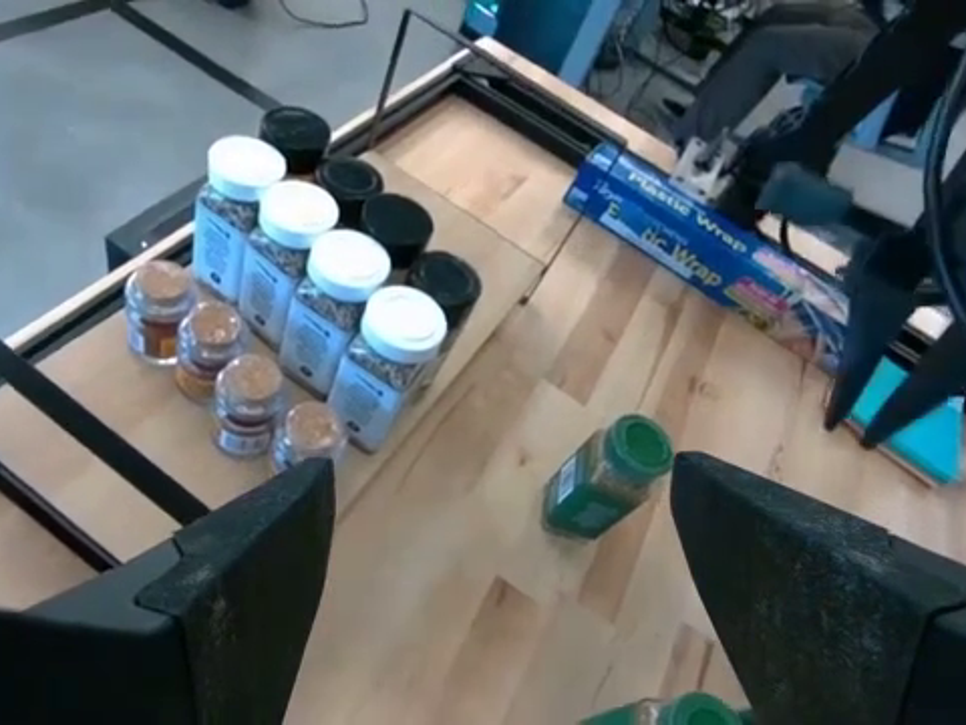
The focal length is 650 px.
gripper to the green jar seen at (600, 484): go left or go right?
Right, that's it.

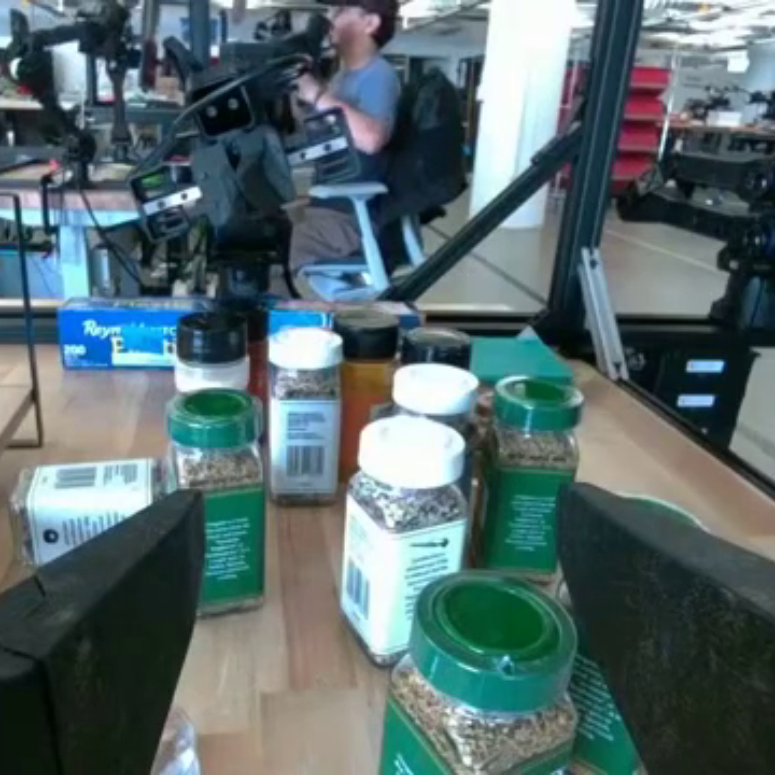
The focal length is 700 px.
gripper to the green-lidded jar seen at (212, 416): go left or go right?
Left, that's it.

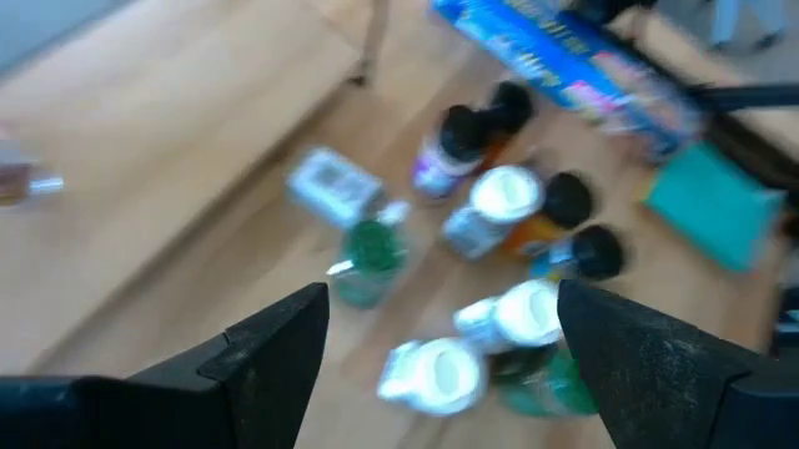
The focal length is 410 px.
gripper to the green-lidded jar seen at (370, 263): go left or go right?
Left, that's it.

